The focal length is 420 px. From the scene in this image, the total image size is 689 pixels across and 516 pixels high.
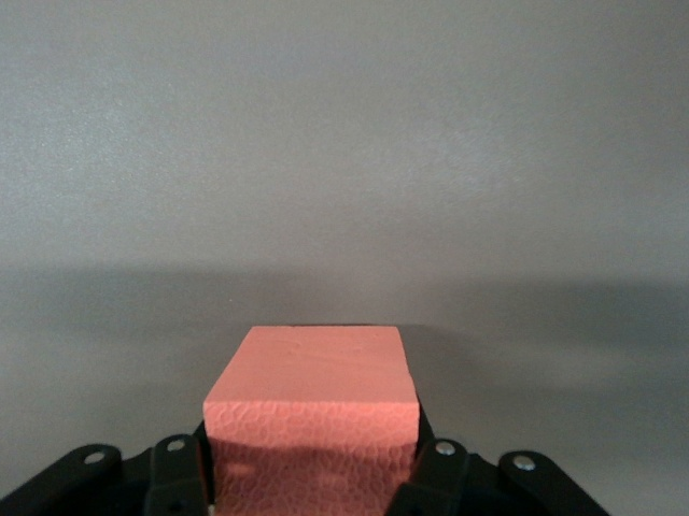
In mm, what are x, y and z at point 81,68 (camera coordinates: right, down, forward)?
(-116, -85, 180)

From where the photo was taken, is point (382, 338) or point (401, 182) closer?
point (382, 338)

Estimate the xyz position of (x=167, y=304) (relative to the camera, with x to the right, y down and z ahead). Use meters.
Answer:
(-0.083, 0.019, 0.191)

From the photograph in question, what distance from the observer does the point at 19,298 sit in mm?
189

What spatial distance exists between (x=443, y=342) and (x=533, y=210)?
0.074 m

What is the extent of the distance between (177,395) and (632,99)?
0.251 meters

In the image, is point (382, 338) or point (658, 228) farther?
point (658, 228)

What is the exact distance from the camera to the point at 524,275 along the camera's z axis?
19.5 cm

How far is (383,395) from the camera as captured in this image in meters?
0.115

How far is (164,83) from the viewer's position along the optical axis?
0.596 ft

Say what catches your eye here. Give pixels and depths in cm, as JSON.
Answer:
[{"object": "orange block", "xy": [312, 393], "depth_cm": 11.5}]

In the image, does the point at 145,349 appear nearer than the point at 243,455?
No

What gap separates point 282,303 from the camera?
0.193m

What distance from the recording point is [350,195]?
0.189 meters

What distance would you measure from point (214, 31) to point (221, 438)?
16.5 centimetres

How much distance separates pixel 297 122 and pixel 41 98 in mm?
112

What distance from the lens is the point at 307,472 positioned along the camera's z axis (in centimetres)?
11.4

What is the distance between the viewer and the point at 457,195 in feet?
0.623
